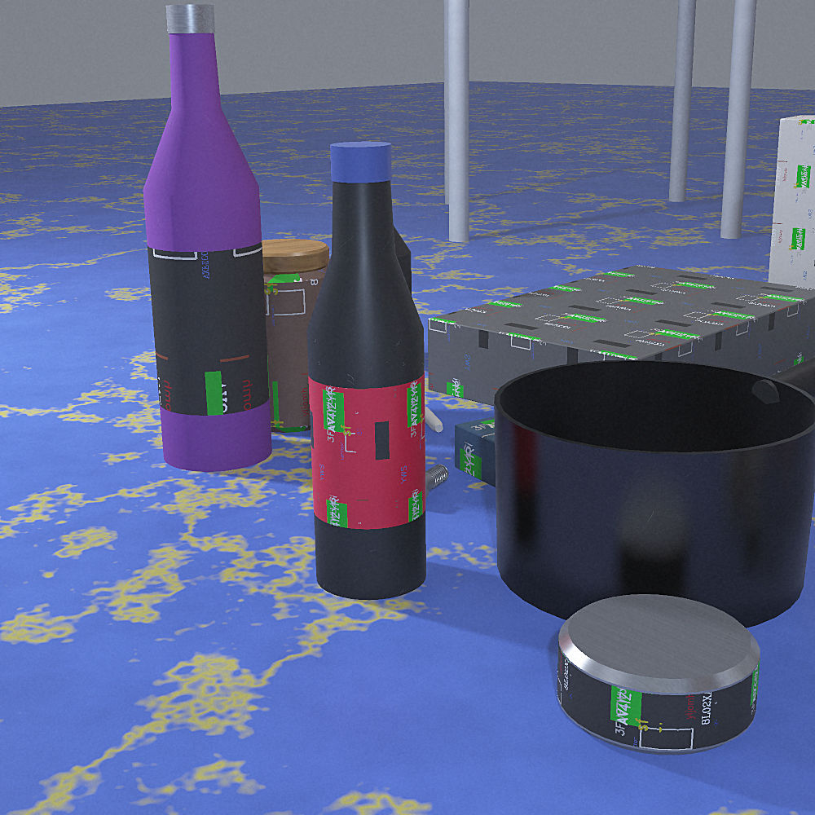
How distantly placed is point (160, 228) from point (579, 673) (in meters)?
0.428

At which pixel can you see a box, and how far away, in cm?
[622, 328], 95.1 cm

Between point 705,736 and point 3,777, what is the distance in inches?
11.14

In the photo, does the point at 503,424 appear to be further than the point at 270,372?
No

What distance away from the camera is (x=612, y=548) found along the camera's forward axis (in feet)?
1.934

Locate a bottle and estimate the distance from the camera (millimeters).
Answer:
[367, 394], 607 millimeters

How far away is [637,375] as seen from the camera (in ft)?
2.388

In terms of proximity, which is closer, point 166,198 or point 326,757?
point 326,757

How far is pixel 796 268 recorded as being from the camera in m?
1.105

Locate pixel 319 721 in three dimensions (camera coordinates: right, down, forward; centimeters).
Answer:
(-3.8, 13.5, 52.8)

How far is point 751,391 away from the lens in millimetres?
698

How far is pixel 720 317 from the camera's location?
0.981 meters

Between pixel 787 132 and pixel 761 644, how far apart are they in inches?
24.75

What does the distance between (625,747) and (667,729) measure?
21mm

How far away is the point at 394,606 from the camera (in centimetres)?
63.2

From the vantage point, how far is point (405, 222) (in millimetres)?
1884

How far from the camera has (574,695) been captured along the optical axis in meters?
0.514

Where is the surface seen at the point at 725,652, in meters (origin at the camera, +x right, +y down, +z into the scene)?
(0.132, 0.102, 0.510)

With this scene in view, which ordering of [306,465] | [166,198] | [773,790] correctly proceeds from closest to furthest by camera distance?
[773,790] → [166,198] → [306,465]
